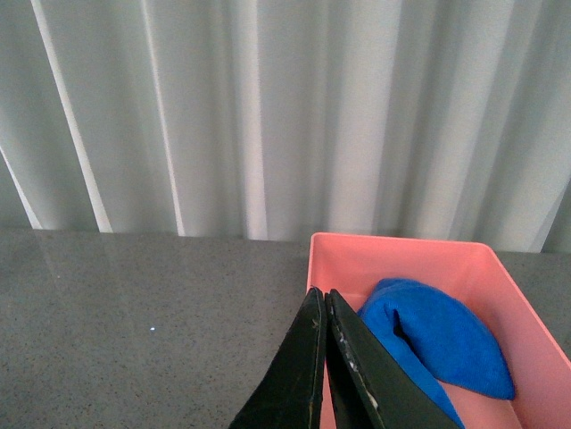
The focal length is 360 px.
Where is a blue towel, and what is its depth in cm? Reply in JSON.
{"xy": [437, 335], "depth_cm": 40.1}
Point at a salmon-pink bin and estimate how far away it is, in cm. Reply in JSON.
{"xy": [401, 253], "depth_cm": 50.9}
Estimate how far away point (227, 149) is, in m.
0.63
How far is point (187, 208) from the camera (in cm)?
67.2
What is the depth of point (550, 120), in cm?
54.1
